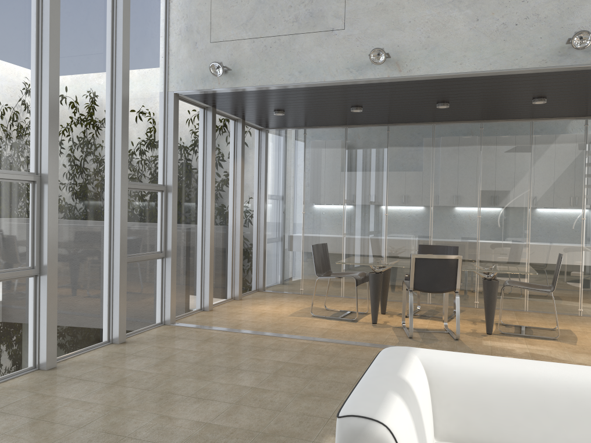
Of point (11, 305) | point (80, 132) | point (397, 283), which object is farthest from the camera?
point (397, 283)

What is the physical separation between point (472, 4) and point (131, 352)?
15.0 ft

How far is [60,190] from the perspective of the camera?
14.8ft

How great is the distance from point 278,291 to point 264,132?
2.63 m

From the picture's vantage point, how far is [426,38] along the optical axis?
498 cm

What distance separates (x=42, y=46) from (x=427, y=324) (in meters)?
5.01

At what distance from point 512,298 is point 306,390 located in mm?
4560

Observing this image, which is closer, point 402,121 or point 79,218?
point 79,218

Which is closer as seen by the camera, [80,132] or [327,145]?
[80,132]

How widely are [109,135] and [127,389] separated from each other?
251 cm

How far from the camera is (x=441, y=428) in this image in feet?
7.39

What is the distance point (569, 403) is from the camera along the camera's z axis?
6.92ft

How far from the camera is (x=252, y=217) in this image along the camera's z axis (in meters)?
8.36

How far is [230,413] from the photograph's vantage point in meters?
3.45

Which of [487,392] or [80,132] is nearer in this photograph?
[487,392]

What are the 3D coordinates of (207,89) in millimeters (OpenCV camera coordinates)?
(-987, -1482, 5775)

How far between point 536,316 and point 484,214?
1.55 meters

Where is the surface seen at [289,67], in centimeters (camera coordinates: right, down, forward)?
(-6, -162, 545)

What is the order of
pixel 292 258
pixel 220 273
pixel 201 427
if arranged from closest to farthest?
pixel 201 427 < pixel 220 273 < pixel 292 258

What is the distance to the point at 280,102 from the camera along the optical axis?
6.40m

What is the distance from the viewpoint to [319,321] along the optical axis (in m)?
6.37

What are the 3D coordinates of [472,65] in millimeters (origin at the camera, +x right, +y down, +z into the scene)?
(1664, -1461, 4846)

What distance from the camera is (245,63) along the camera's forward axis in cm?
562
